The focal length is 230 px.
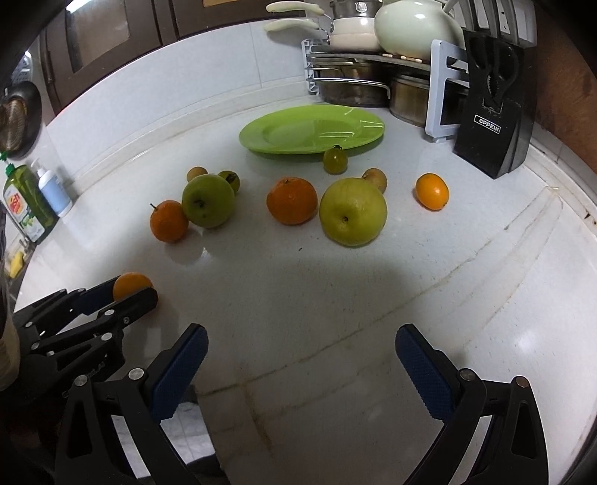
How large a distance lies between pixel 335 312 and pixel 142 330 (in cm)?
15.3

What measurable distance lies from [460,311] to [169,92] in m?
0.66

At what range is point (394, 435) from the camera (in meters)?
0.09

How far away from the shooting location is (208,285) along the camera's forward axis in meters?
0.17

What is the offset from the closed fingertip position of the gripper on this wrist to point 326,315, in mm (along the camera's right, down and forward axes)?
(15, 1, 14)

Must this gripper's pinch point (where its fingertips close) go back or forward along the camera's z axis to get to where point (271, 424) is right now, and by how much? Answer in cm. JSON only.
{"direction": "back", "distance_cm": 2.5}

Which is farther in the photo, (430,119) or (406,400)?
(430,119)

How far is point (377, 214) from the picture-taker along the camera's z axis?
147mm

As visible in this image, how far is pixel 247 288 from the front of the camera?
0.534ft

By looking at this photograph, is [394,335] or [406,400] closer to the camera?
[406,400]

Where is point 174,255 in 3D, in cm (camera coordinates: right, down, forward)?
(-12.0, -0.1, 19.4)

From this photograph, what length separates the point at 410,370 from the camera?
3.40 inches

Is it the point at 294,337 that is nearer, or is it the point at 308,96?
the point at 294,337

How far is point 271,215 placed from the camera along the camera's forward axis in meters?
0.21

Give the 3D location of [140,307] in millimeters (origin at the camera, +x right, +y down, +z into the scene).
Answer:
(-115, 36, 132)

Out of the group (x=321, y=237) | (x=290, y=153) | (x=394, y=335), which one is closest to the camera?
(x=394, y=335)

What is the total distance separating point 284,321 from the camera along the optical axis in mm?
144

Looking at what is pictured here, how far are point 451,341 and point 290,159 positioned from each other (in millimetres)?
262

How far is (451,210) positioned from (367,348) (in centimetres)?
16.1

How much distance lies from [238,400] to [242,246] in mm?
121

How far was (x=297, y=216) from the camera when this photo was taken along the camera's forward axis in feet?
0.60

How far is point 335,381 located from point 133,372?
4.07 inches

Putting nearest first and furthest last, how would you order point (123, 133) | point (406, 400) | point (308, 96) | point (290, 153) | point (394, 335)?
1. point (406, 400)
2. point (394, 335)
3. point (290, 153)
4. point (123, 133)
5. point (308, 96)

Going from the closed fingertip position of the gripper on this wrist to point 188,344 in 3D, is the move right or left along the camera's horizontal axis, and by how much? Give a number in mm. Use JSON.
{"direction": "left", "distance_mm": 50}

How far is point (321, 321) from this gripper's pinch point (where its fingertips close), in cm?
1.8

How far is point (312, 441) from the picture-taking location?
9.6 centimetres

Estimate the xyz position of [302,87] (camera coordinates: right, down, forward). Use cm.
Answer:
(0.3, -45.8, 50.5)
